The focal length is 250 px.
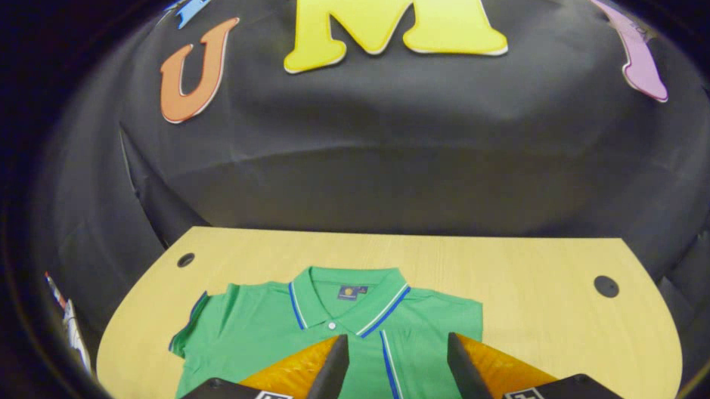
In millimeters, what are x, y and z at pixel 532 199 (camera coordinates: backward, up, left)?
(-330, 11, -295)

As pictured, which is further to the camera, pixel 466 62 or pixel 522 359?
pixel 466 62

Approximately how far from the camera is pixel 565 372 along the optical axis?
0.12m

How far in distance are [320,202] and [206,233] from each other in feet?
1.22

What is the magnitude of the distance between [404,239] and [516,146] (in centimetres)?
26.5

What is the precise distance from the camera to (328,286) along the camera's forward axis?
1.097ft

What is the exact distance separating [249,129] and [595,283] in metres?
0.69

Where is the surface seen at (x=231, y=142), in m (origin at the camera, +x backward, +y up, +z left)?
(-0.442, 0.140, 0.255)

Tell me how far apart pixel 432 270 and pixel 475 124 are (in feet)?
0.85

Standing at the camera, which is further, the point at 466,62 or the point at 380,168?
the point at 380,168

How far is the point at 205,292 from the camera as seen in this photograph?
1.087ft

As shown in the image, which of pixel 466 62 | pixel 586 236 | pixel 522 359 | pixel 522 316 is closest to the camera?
pixel 522 359

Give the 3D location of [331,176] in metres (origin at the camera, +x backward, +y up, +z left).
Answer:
(-0.424, 0.046, 0.042)

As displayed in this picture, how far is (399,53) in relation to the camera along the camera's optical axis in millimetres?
292

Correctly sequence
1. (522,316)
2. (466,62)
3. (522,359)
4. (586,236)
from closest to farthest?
(522,359)
(522,316)
(466,62)
(586,236)

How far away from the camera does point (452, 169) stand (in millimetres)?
353

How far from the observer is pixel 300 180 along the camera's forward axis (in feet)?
1.46

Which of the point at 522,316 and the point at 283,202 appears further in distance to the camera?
the point at 283,202

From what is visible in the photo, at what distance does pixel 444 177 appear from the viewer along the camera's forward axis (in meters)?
0.36

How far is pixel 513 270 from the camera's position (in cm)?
30.2

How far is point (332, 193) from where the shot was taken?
44.1 cm

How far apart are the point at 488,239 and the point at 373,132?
0.959 feet

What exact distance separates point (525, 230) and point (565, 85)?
0.31 metres
